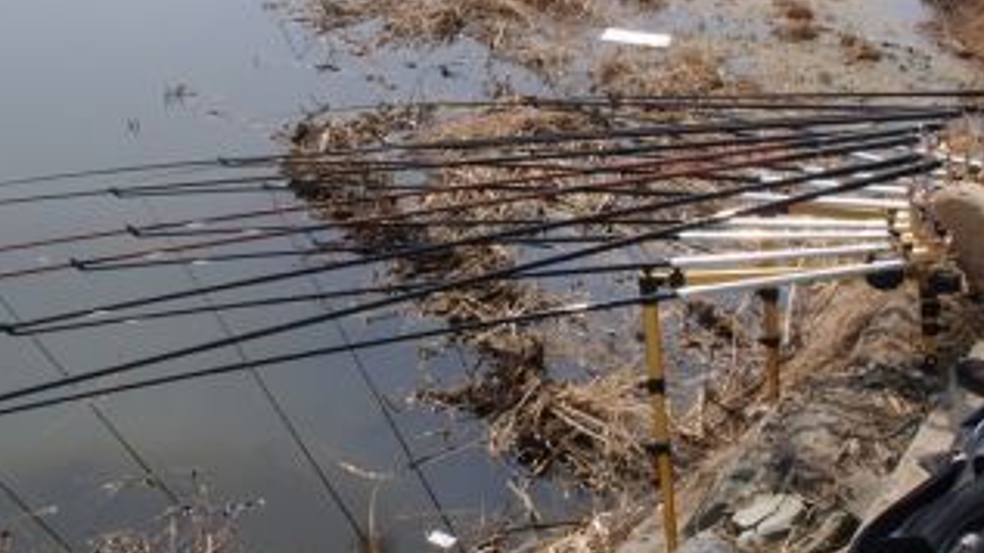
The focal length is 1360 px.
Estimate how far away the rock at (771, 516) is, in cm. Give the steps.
Opposite edges: (796, 495), (758, 542)
True size ≈ 18.7 cm
Size in pixels = √((796 − 758)² + (542 − 495)²) = 60 px
Distance = focal length × true size / size in pixels = 1360 × 18.7 / 60 = 423.9 cm
